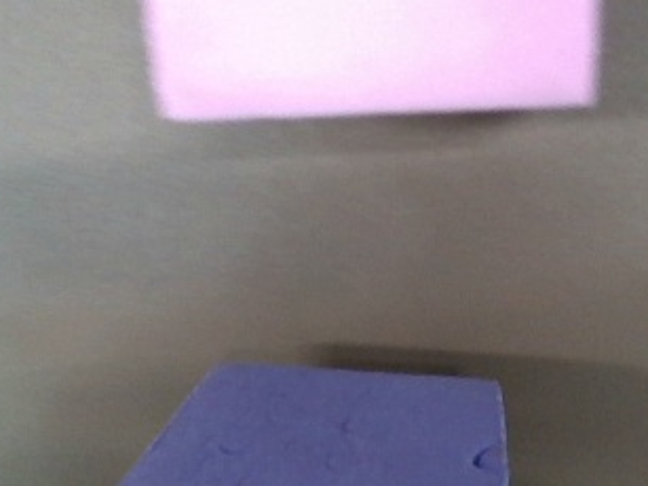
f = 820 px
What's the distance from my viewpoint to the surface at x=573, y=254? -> Approximately 177 mm
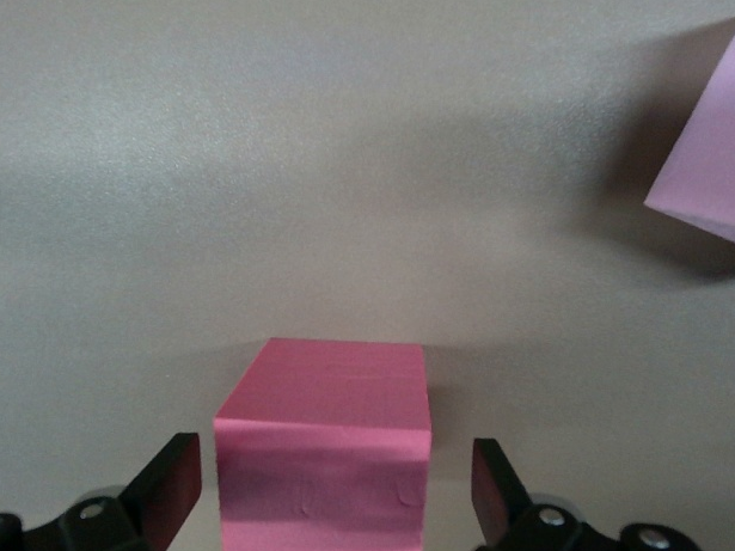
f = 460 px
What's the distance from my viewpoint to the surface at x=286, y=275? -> Approximately 174 mm
